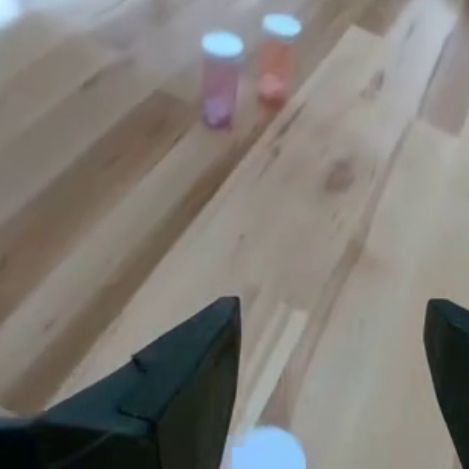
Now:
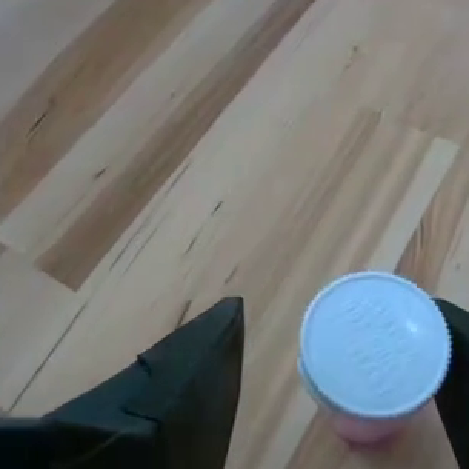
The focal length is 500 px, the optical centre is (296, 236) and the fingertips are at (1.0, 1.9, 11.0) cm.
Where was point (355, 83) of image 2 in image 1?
[241, 263]
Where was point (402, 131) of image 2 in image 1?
[273, 302]
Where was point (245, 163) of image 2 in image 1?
[162, 324]
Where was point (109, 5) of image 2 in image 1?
[53, 177]
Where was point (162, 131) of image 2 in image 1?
[99, 292]
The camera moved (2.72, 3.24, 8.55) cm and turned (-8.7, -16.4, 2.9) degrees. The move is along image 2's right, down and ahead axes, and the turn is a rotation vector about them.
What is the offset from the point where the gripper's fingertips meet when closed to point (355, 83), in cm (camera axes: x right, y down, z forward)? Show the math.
Same point in image 1: (241, 263)
Lens distortion: small
With the camera's turn undone = (241, 263) rotated by (8.7, 16.4, -2.9) degrees = (385, 185)
Parallax in y = 185 - 83 = 102 px
Pixels from centre = 185 - 236 = -51 px
Depth = (focal length * move down - pixels from centre * move ahead) / parallax = (500 * 3.24 - (-51) * 8.55) / 102 = (1620 - (-436.05)) / 102 = 2056.05 / 102 = 20.2 cm
Right of the camera = (x - centre x) * depth / focal length = (355 - 296) * 20.2 / 500 = 2.4 cm
Down from the camera = (y - centre y) * depth / focal length = (83 - 236) * 20.2 / 500 = -6.2 cm
From the fingertips = (right, down, depth) - fingertips = (2.4, -6.2, 20.2) - (1.0, 1.9, 11.0) = (1.4, -8.1, 9.2) cm
Would the fingertips close on that exact spot? no
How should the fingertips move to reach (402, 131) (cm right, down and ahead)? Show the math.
Same point in image 1: (273, 302)
Lens distortion: small
With the camera's turn undone = (273, 302) rotated by (8.7, 16.4, -2.9) degrees = (420, 223)
Parallax in y = 223 - 131 = 92 px
Pixels from centre = 223 - 236 = -13 px
Depth = (focal length * move down - pixels from centre * move ahead) / parallax = (500 * 3.24 - (-13) * 8.55) / 92 = (1620 - (-111.15)) / 92 = 1731.15 / 92 = 18.8 cm
Right of the camera = (x - centre x) * depth / focal length = (402 - 296) * 18.8 / 500 = 4.0 cm
Down from the camera = (y - centre y) * depth / focal length = (131 - 236) * 18.8 / 500 = -3.9 cm
From the fingertips = (right, down, depth) - fingertips = (4.0, -3.9, 18.8) - (1.0, 1.9, 11.0) = (3.0, -5.8, 7.8) cm
Would the fingertips close on that exact spot? no
